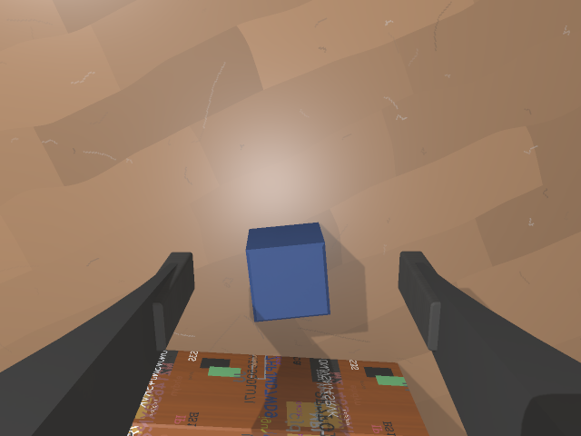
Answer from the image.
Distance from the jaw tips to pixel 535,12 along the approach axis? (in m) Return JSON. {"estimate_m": 0.045}
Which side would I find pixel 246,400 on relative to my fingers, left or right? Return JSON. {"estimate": "left"}
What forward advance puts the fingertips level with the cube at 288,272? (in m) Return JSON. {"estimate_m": 0.012}
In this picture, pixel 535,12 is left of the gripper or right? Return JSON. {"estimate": "right"}
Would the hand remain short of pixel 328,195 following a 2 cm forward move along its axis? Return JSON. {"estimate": true}
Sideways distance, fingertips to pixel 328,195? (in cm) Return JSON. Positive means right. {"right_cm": 1.3}
